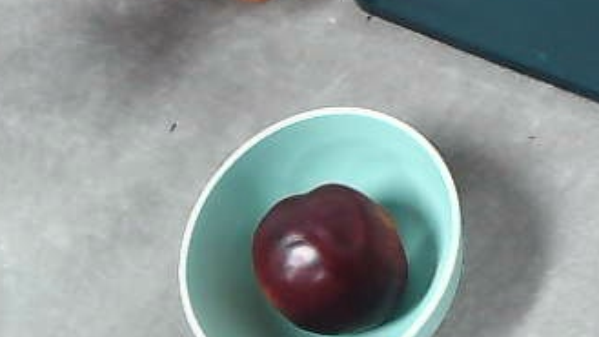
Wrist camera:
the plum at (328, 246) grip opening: 2 inches
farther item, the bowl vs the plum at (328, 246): The bowl
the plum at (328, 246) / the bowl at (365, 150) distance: 3 inches
